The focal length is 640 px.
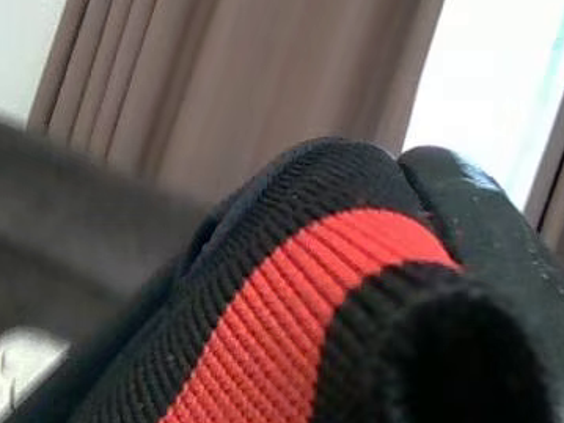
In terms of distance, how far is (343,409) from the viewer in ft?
0.24

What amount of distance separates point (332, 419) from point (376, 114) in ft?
4.08

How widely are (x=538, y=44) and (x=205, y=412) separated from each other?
1.31 meters

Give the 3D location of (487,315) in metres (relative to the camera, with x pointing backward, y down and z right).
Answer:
(-0.078, 0.013, 0.025)

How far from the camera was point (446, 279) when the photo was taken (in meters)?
0.08

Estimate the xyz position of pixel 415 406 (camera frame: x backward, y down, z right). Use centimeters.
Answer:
(-7.4, 2.2, 1.5)

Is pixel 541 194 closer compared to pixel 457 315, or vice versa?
pixel 457 315

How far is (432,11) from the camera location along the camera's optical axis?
4.073 ft

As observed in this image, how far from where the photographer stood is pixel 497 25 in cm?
125.1

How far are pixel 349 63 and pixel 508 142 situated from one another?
1.154ft

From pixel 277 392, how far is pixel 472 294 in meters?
0.03

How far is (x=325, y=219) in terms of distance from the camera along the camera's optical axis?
0.08 meters

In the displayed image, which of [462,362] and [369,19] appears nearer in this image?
[462,362]

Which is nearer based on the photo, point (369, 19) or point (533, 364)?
point (533, 364)

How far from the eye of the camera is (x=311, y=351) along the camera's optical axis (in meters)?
0.08

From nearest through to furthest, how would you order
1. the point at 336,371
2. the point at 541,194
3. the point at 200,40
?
the point at 336,371, the point at 541,194, the point at 200,40

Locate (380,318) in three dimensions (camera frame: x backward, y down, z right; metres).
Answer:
(-0.075, 0.012, 0.012)

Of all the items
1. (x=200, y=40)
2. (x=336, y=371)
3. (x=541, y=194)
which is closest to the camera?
(x=336, y=371)

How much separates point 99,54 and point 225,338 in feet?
4.84

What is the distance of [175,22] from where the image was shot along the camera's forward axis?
1.39 metres

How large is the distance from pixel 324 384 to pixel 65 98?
1.52 m

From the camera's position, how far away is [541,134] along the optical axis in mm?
1176

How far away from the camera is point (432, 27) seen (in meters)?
1.24
